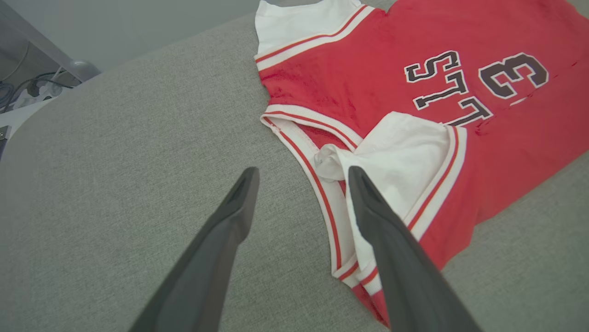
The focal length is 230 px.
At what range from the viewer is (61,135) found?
0.247 m

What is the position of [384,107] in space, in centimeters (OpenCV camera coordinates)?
(8.9, -4.9, 22.0)

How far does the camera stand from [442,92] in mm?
225

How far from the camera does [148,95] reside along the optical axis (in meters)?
0.254

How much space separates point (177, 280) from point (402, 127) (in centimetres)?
19.6

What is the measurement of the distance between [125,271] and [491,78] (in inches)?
15.60

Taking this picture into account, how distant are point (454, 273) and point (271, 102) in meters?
0.216

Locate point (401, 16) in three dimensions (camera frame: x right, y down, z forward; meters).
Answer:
(0.126, -0.166, 0.259)

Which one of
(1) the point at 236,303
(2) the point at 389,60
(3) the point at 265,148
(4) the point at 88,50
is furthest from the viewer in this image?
(4) the point at 88,50

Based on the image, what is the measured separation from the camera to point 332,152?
7.06 inches

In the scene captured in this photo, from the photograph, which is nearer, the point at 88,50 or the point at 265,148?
the point at 265,148

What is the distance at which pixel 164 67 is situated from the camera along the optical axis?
27.4cm

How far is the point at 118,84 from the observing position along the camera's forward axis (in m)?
0.271

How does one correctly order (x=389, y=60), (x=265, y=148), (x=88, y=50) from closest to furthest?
(x=265, y=148) → (x=389, y=60) → (x=88, y=50)

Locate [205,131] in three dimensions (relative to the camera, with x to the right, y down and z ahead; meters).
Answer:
(-0.090, -0.027, 0.226)

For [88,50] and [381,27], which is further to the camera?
[88,50]

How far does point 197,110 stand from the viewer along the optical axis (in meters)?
0.237

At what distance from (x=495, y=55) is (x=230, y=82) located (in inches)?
11.63

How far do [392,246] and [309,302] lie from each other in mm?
134

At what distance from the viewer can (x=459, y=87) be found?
226 mm

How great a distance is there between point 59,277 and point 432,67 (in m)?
0.416

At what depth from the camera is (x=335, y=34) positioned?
10.10 inches

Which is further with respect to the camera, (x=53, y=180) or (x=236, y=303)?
(x=53, y=180)
